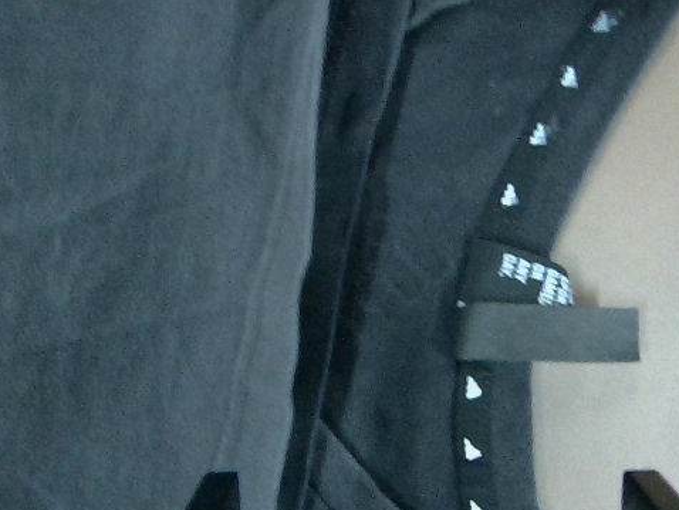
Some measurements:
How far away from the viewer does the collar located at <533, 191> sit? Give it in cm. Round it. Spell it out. twenty-two centimetres
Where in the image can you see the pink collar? not in view
